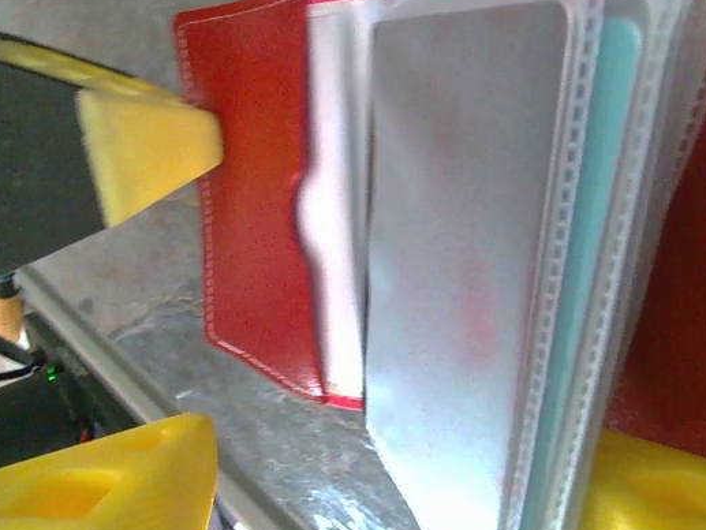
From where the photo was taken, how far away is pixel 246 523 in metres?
0.246

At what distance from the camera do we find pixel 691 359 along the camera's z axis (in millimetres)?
82

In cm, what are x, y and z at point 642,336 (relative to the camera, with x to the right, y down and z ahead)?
(4.8, 1.2, 8.7)

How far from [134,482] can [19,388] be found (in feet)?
1.165

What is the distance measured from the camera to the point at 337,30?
0.354 ft

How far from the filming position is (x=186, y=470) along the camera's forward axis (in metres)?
0.081

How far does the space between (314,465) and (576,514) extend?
12.4cm

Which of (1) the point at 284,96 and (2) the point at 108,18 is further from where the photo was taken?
(2) the point at 108,18

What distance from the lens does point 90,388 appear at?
0.357 meters

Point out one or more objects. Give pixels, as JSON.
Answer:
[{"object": "teal plastic card", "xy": [587, 223]}, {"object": "pale grey card", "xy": [466, 257]}]

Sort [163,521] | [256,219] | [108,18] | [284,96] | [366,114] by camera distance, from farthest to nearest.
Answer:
1. [108,18]
2. [256,219]
3. [284,96]
4. [366,114]
5. [163,521]

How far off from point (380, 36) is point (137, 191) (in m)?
0.083

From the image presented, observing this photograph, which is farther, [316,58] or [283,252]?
[283,252]

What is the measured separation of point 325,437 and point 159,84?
5.15 inches

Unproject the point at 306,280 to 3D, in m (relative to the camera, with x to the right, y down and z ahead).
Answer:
(-0.012, 0.004, 0.138)

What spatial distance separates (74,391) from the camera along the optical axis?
0.366m

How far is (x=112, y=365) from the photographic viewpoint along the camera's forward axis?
0.325 meters

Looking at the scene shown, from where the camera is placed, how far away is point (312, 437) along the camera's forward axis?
7.04 inches
